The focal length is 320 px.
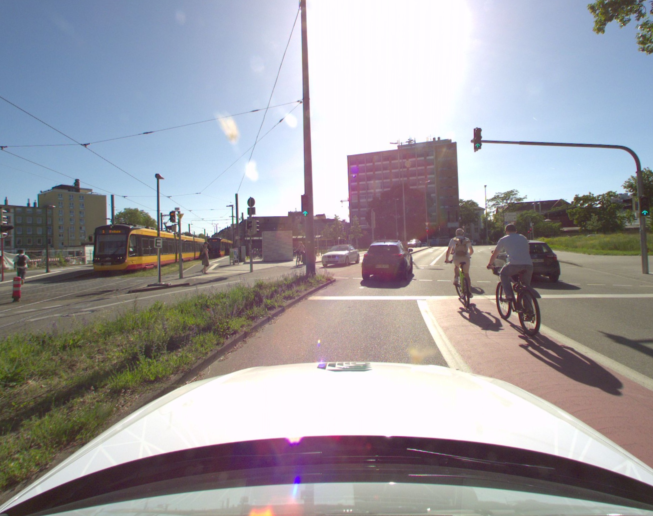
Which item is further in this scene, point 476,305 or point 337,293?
point 337,293

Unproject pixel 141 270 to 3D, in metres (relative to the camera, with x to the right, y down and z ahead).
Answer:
(-13.33, 0.84, 23.90)

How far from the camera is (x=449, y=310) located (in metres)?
6.86

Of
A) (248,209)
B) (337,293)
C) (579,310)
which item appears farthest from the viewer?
(248,209)

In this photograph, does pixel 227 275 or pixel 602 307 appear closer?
pixel 602 307

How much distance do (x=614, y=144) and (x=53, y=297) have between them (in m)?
22.4

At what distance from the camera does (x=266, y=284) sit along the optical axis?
10243mm

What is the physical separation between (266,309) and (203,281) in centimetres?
969

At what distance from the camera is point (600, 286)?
9.94 m

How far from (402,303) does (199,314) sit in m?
4.57

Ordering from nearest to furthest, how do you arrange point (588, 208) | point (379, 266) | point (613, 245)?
point (379, 266) < point (613, 245) < point (588, 208)

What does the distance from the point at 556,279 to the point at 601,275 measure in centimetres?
337

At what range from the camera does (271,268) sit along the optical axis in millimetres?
22489

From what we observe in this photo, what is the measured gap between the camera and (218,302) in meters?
7.63

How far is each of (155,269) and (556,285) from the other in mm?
26532

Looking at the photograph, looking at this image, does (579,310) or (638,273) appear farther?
(638,273)

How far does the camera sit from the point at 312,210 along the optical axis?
12165mm

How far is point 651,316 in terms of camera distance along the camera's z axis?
19.9 ft

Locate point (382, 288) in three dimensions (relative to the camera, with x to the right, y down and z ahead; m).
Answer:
(1.83, 0.96, 10.70)

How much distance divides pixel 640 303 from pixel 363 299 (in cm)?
648

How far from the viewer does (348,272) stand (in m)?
16.2

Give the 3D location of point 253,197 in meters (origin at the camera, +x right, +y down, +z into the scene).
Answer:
(-4.53, -3.70, 20.07)

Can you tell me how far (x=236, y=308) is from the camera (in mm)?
6699
